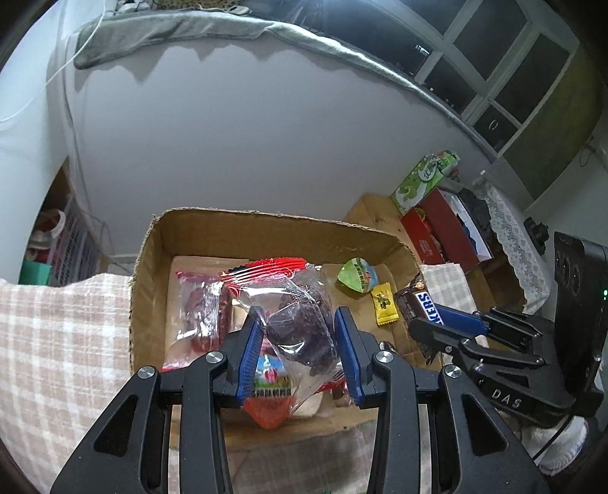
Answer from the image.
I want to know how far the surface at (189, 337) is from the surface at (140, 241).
roughly 78.5 centimeters
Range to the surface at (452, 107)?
roughly 129.1 centimeters
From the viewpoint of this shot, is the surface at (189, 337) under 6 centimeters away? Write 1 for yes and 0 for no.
0
